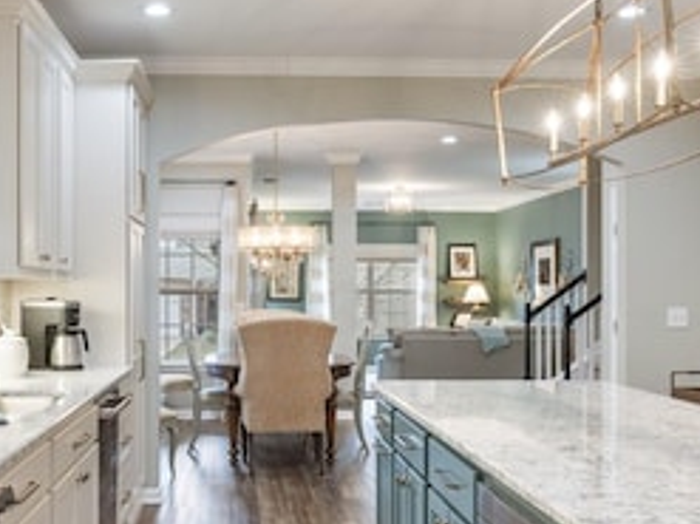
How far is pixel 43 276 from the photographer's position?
12.5 feet

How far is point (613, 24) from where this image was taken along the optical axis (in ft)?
17.0

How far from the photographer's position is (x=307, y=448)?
7.04 meters

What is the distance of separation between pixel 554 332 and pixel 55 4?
513 cm

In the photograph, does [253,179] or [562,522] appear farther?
[253,179]

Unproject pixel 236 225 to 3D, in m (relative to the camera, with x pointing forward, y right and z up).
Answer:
(9.37, -1.20, 0.37)

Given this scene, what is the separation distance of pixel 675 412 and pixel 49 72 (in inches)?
111

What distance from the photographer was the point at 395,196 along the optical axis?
1164 centimetres

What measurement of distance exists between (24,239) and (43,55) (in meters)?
0.86

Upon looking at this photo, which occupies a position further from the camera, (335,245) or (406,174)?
(406,174)

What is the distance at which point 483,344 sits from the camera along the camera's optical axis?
9.40m

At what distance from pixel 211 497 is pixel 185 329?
15.0 feet

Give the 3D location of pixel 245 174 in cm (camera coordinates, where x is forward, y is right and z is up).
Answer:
(941, -112, 90)

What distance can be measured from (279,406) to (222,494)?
41.6 inches

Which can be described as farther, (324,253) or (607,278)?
(324,253)

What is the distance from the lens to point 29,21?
11.4 feet

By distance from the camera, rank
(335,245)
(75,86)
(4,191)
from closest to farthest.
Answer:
(4,191) < (75,86) < (335,245)

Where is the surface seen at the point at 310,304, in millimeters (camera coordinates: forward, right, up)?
(12497, -582, -603)

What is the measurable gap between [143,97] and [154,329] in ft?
4.44

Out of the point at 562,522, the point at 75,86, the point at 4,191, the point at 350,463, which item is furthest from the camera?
the point at 350,463

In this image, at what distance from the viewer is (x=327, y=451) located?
657 centimetres

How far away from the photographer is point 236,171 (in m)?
9.35

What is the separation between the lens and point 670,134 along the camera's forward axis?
5.88 metres
